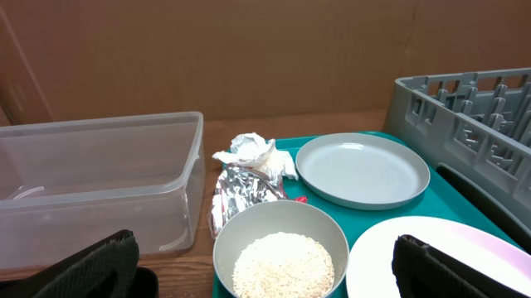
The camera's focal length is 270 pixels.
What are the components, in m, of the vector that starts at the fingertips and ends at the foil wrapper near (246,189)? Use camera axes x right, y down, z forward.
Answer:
(-0.024, 0.013, 0.229)
